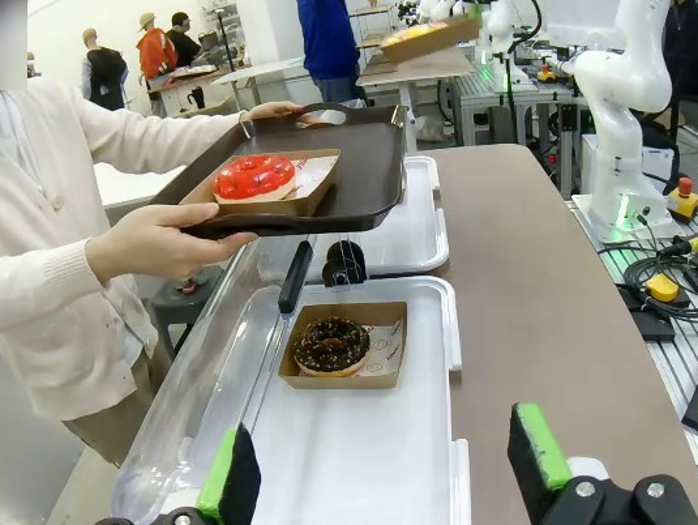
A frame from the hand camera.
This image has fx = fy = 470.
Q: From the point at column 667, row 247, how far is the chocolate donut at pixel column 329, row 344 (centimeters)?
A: Roughly 81.7 centimeters.
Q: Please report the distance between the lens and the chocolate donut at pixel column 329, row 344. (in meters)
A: It's 0.562 meters away.
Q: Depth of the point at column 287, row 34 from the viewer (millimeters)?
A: Its depth is about 3487 millimeters.
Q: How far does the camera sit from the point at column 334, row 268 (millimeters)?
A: Estimated at 663 millimeters.
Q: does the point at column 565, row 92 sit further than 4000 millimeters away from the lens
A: No.
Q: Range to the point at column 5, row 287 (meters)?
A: The point at column 5, row 287 sits about 0.376 meters away.
